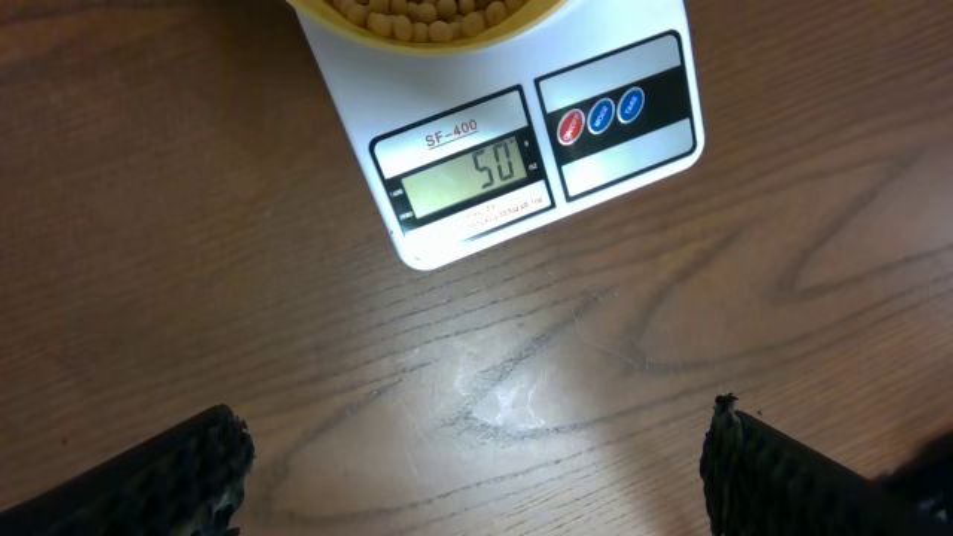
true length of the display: 52 mm
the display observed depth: 207 mm
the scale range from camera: 205 mm
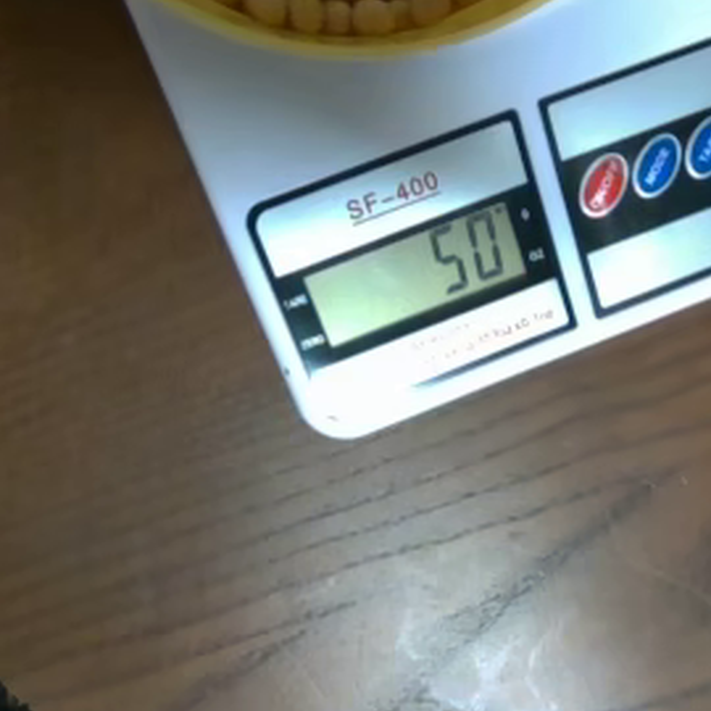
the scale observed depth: 205 mm
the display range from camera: 207 mm
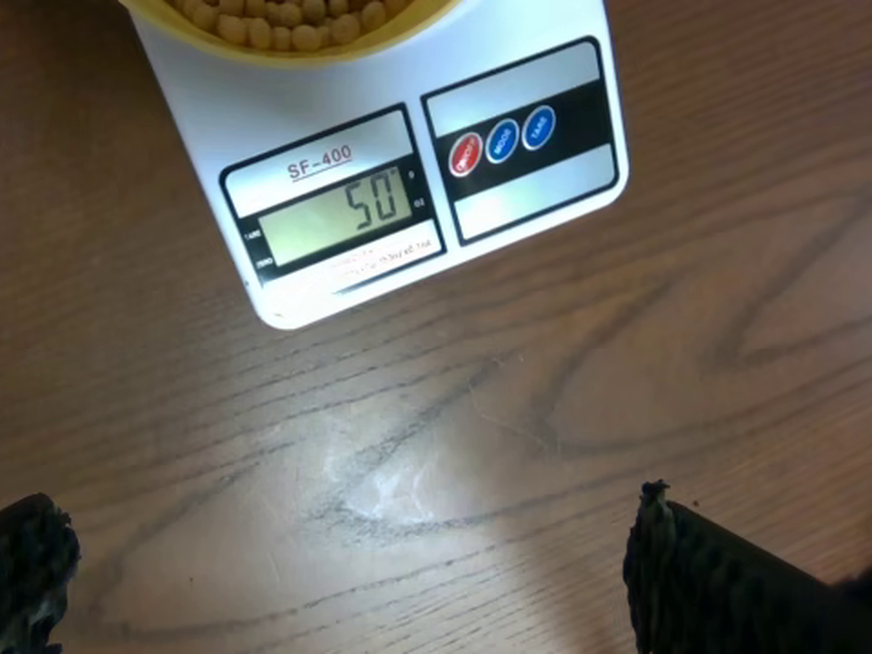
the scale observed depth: 204 mm
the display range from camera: 207 mm
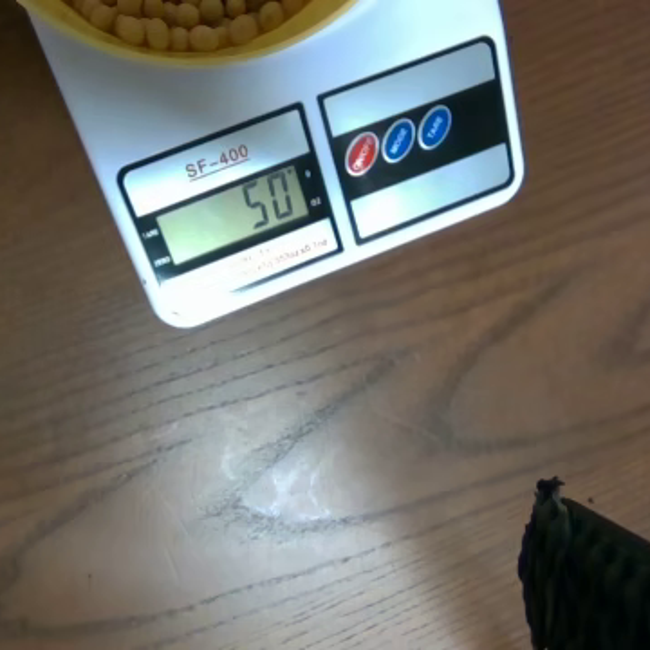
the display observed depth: 207 mm
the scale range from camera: 204 mm
